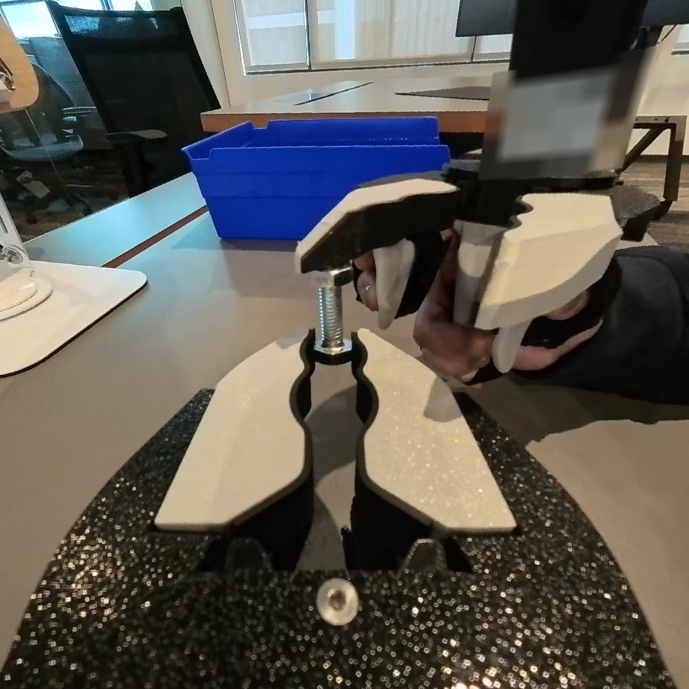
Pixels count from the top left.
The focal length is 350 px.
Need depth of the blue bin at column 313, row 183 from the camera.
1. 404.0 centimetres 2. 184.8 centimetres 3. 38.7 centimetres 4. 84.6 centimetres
3. 38.7 centimetres
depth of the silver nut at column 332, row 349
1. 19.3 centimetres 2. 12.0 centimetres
2. 12.0 centimetres
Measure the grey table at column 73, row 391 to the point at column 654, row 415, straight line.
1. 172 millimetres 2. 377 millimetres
2. 377 millimetres
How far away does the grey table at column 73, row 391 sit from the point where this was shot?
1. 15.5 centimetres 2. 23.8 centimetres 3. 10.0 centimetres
2. 23.8 centimetres
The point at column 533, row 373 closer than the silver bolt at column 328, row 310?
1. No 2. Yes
1. No
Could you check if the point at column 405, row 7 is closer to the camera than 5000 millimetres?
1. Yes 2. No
1. Yes
